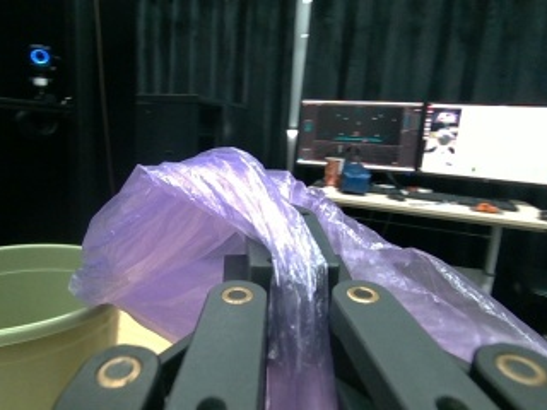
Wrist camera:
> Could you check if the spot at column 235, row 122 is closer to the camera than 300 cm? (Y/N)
Y
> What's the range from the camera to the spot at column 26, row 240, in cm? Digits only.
147.9
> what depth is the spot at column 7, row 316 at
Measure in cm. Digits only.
40.4
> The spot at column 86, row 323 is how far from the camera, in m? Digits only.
0.291
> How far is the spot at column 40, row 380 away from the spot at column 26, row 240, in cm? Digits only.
147.9
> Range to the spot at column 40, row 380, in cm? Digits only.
27.5
